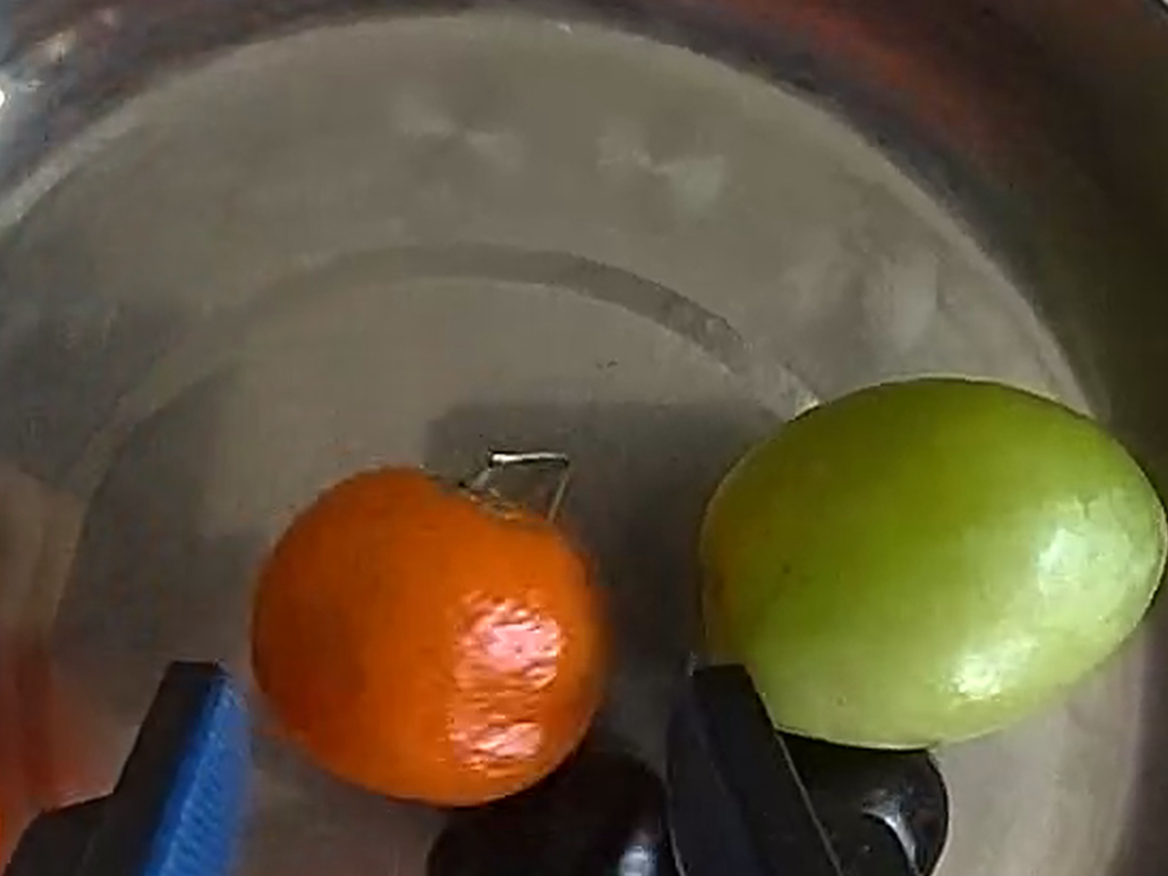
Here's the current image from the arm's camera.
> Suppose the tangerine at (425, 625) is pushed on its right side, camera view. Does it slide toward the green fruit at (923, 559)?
no
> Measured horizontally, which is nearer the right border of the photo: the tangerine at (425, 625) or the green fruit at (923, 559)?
the green fruit
